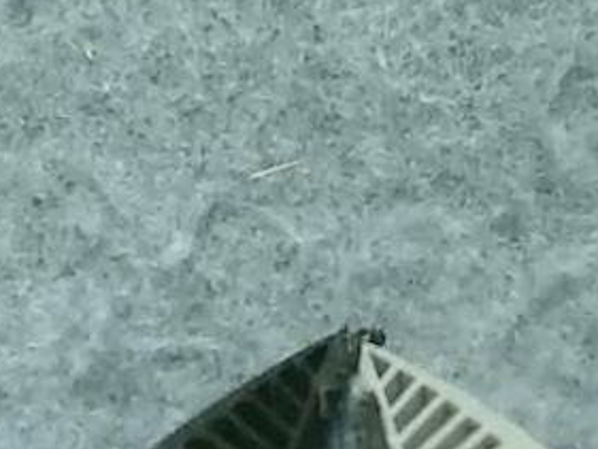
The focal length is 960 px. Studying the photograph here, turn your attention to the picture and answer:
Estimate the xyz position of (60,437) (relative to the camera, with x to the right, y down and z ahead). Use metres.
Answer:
(-0.036, 0.032, 0.149)

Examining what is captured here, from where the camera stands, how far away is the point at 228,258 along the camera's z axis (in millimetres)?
145

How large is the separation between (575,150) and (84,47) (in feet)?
0.254

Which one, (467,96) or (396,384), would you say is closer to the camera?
(396,384)

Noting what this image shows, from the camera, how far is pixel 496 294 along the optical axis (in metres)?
0.135

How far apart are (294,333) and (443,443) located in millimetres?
41

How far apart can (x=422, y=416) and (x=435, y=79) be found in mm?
53

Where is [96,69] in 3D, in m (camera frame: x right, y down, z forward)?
(-0.031, -0.024, 0.153)

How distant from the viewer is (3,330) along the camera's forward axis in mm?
152

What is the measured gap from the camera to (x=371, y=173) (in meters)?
0.141

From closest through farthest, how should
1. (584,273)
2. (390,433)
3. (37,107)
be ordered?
(390,433) → (584,273) → (37,107)

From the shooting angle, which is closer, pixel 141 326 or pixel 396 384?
pixel 396 384

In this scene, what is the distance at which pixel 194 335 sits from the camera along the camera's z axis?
0.145m

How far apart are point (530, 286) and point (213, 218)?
0.158ft

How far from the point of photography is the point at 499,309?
13.4cm

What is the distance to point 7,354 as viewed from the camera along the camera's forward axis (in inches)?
5.98

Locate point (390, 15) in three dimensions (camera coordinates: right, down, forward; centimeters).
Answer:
(1.4, -3.1, 14.2)

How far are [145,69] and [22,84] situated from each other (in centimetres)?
2.1

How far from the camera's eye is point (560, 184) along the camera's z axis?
134mm

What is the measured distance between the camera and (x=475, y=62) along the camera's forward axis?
5.45 inches

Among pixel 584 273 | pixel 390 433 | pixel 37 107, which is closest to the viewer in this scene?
pixel 390 433

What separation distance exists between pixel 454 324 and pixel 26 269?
0.218 feet
